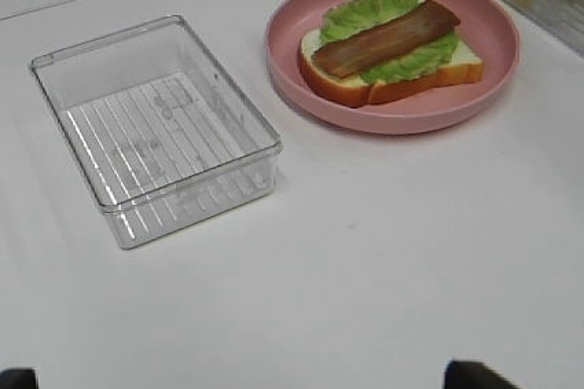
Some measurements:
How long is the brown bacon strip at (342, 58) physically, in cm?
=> Probably 12.1 cm.
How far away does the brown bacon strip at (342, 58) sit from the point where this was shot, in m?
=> 0.550 m or so.
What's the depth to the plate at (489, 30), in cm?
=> I'd estimate 58.5 cm.
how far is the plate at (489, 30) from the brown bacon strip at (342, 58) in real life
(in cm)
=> approx 13.9 cm
